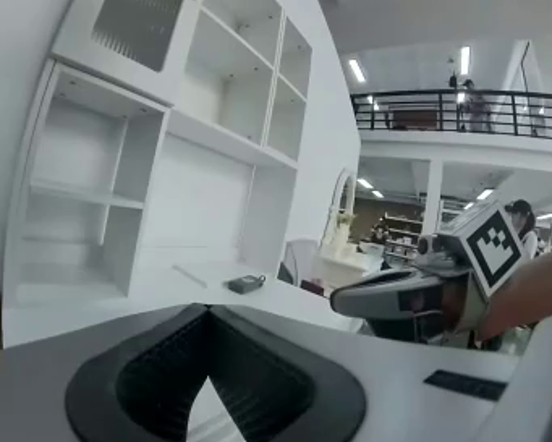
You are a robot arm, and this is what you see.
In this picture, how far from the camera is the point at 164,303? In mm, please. 598 millimeters
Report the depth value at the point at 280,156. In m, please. 0.984 meters
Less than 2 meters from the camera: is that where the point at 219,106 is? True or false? true
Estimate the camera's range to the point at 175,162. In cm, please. 83.4 centimeters
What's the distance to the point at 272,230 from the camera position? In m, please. 1.178 meters
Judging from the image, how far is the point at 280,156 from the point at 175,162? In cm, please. 42.4 centimeters
